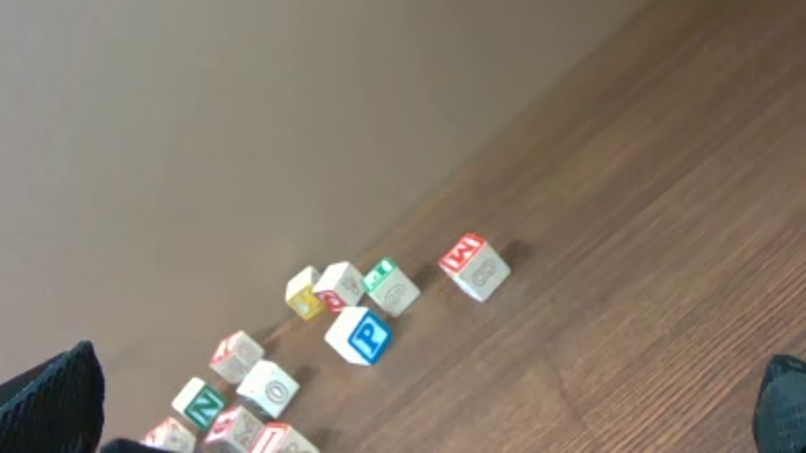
Operator: Is the blue-lettered cube @ (360,330) leftwards compared to the claw?
A) Yes
B) No
Robot: A) Yes
Operator: Still short of the blue-lettered cube @ (360,330) after the jaws advance 60 centimetres straight ahead?
A) Yes
B) No
Robot: B) No
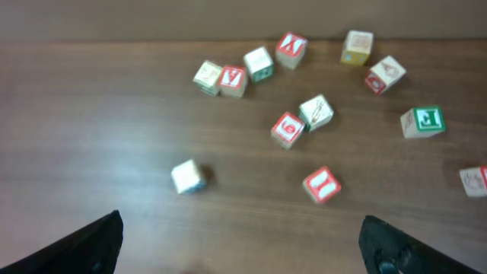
Operator: Is the blue-lettered cube @ (257,60) leftwards compared to the claw?
A) No
B) Yes
Robot: A) No
Operator: Still short of the blue-lettered cube @ (257,60) after the jaws advance 51 centimetres straight ahead?
A) Yes
B) No
Robot: B) No
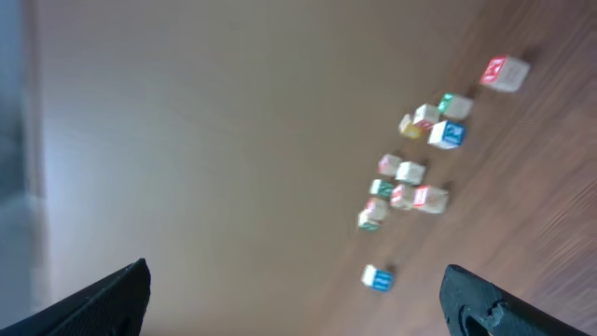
Operator: Is the blue-lettered cube @ (446,136) leftwards compared to the claw?
A) Yes
B) No
Robot: B) No
Operator: Still short of the blue-lettered cube @ (446,136) after the jaws advance 77 centimetres straight ahead?
A) Yes
B) No
Robot: B) No
